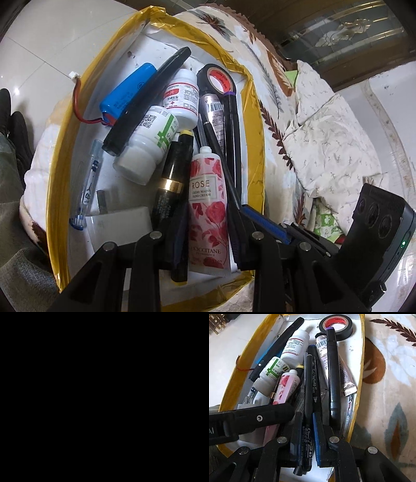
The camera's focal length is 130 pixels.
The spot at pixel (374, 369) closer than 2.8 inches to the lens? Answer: No
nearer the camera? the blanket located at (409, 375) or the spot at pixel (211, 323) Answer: The blanket located at (409, 375)
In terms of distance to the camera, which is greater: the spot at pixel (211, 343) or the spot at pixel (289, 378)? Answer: The spot at pixel (211, 343)
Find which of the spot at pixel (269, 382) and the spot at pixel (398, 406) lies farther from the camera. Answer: The spot at pixel (269, 382)
